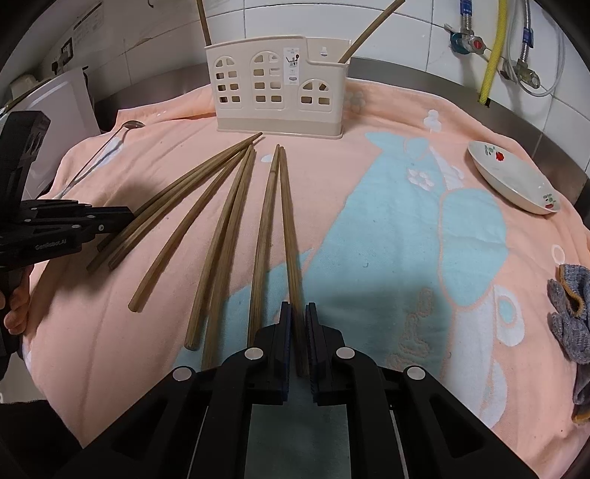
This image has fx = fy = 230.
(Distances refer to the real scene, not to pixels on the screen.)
The segment joining the spot at pixel (230, 91) and the spot at pixel (122, 255) has a length of 253 mm.
Along the camera's viewing axis, the spot at pixel (218, 297) is 130 mm out.
Along the camera's viewing axis, the spot at pixel (139, 145) is 315 mm out.
The spot at pixel (122, 255) is at a depth of 153 mm.
Between the spot at pixel (218, 297) and the spot at pixel (433, 366), the distance is 135 mm.
Seen from the camera, of the spot at pixel (230, 91) and the spot at pixel (465, 357) the further one is the spot at pixel (230, 91).
